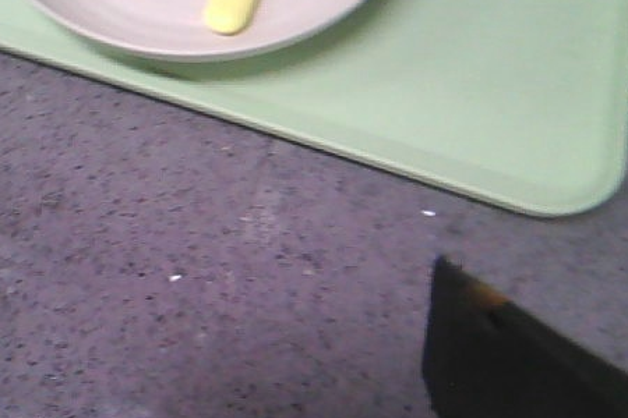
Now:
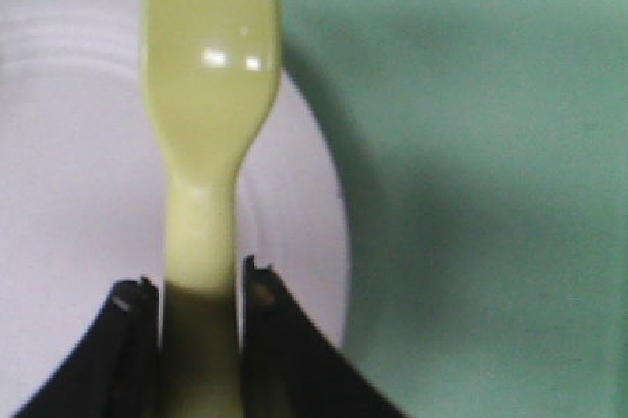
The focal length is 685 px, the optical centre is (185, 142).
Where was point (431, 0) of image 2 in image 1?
out of view
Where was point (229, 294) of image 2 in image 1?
on the gripper
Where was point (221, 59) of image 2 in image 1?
out of view
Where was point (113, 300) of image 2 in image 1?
on the gripper
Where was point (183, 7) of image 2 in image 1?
out of view
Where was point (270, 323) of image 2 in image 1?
on the gripper
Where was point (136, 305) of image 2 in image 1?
on the gripper
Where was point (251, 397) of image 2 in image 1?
on the gripper
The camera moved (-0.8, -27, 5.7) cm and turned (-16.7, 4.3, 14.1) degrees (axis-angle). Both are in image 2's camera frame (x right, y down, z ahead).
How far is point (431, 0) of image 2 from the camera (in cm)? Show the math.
In image 1: out of view, so can't triangulate
Estimated depth ≈ 26.9 cm
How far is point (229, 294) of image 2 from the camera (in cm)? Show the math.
In image 1: it moves with the camera, so can't triangulate
Estimated depth ≈ 11.2 cm
